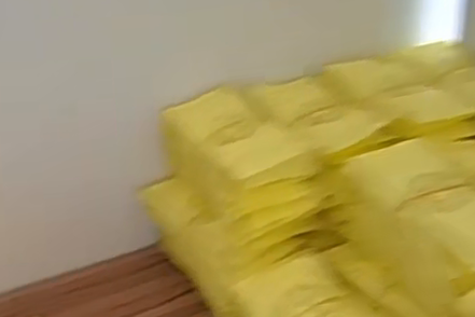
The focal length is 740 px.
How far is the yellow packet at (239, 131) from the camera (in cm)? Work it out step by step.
Opposite edges: (165, 147), (308, 147)
Real size ≈ 14.1 cm
Apparent size = 308 − 165 = 143 px
Depth = focal length × real size / apparent size = 740 × 14.1 / 143 = 73.0 cm
